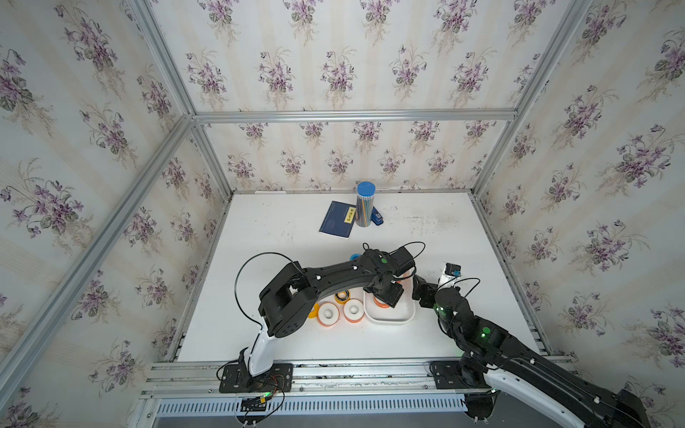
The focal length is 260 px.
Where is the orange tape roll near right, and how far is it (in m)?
(354, 308), 0.874 m
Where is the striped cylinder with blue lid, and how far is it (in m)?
(365, 205), 1.003 m
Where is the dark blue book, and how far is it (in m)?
(338, 221), 1.112 m
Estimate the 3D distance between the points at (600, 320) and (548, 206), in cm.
36.1
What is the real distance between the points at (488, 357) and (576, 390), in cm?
14.2
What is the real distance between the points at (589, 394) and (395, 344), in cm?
45.7
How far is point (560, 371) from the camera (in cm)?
49.8
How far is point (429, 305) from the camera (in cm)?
73.3
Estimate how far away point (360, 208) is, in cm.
102.5
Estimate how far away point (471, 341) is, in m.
0.580
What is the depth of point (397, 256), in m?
0.693
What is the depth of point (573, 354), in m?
0.777
